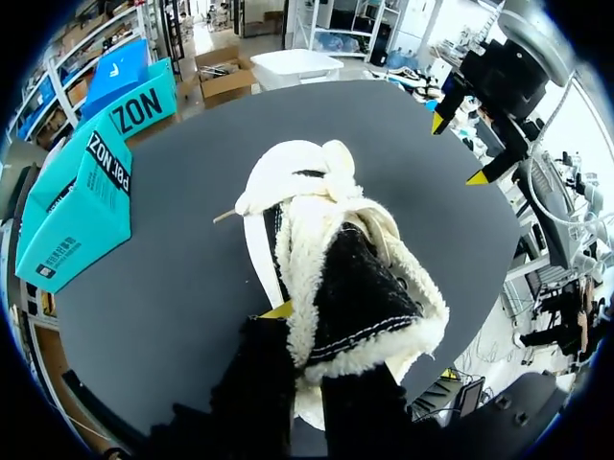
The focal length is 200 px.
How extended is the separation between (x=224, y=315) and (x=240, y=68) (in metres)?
2.236

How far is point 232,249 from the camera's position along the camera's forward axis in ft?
0.827

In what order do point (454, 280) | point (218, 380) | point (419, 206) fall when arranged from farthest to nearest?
1. point (419, 206)
2. point (454, 280)
3. point (218, 380)

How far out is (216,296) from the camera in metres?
0.223

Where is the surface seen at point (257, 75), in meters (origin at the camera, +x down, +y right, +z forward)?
(-0.705, -0.241, 0.739)

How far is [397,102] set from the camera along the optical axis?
484 millimetres

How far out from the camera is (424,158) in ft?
1.223

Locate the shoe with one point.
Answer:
(288,182)

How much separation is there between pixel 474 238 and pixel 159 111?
91.1 centimetres

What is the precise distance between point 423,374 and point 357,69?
3287mm

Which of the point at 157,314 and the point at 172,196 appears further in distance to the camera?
the point at 172,196

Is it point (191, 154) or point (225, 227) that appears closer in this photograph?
point (225, 227)

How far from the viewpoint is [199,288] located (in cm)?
22.4

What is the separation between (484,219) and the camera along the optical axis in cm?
32.2

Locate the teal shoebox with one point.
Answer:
(82, 192)

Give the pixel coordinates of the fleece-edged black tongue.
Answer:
[360, 287]

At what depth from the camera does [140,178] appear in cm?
28.8

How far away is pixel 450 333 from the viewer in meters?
0.221

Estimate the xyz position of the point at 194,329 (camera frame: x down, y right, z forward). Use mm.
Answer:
(131, -144, 201)

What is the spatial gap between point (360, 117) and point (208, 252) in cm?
41.3
